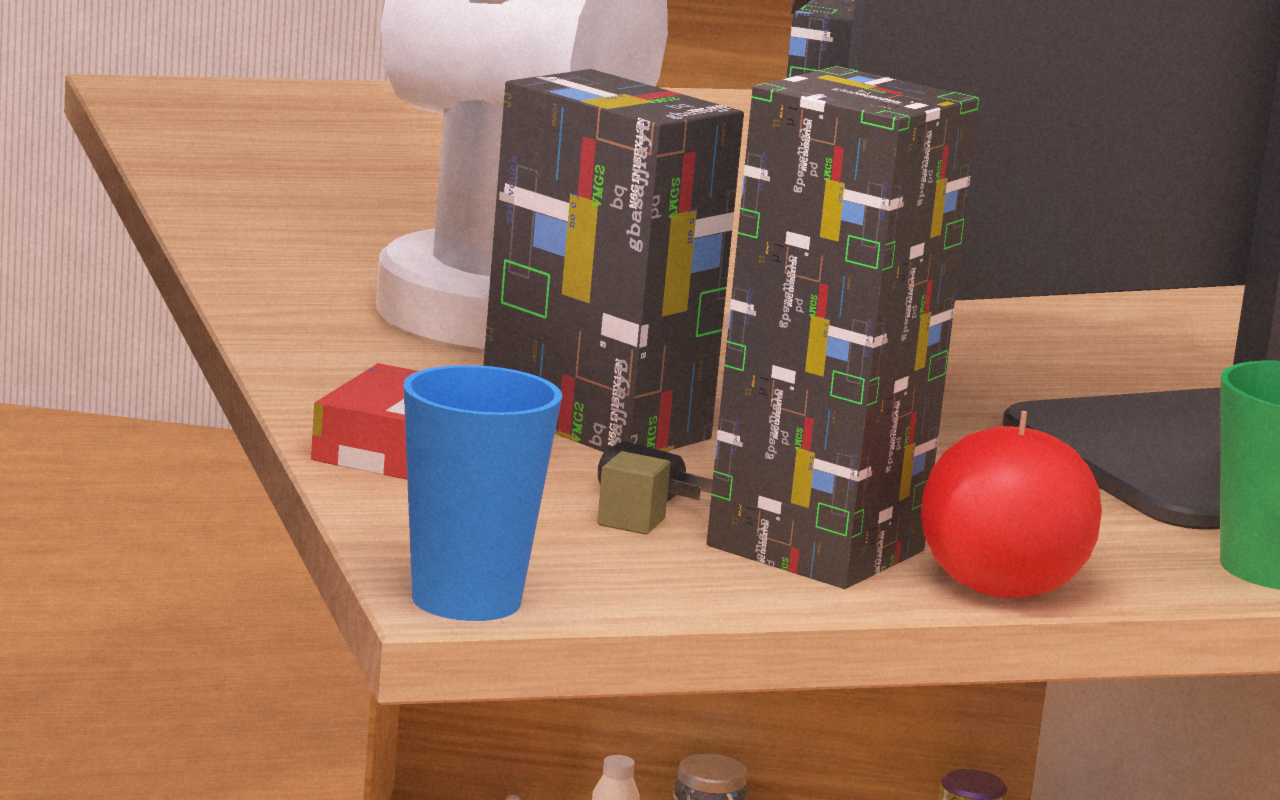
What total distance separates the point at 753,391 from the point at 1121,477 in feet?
0.780

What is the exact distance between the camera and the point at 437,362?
1685mm

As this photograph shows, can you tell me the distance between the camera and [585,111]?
1.539 meters

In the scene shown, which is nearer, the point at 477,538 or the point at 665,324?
the point at 477,538

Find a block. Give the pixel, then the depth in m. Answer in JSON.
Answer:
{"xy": [633, 492], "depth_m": 1.460}

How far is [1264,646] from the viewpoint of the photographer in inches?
56.87

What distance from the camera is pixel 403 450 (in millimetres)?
1503

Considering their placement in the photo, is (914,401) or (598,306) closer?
(914,401)

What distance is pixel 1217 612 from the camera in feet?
4.708

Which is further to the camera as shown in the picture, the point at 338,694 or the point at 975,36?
the point at 338,694

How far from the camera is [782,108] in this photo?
1.388m

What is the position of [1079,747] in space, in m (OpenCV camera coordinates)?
(0.398, 0.315, 2.947)

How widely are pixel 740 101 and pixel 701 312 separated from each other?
80.3 cm

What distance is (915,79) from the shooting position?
4.862 ft

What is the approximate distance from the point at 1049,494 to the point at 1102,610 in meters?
0.067

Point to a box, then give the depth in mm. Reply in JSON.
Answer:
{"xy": [614, 253], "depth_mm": 1542}

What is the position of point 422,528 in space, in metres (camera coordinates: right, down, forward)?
(-0.090, 0.053, 1.340)

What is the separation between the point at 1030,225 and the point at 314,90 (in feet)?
2.776

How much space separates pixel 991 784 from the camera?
320.4 cm
